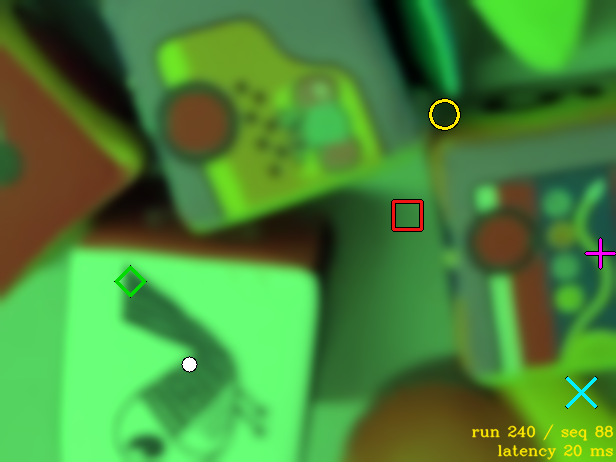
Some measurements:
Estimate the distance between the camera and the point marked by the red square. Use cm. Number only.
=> 44.6
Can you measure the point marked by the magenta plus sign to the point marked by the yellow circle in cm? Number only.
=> 9.2
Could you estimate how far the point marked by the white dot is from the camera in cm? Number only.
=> 38.3
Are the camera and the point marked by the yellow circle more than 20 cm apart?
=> yes
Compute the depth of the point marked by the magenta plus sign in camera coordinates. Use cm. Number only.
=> 36.5
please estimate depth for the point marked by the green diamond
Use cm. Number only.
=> 37.8
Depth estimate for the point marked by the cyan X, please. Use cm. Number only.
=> 43.5
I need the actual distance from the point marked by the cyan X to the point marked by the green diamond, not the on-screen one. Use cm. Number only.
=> 17.2
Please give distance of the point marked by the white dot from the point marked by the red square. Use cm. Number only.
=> 10.9
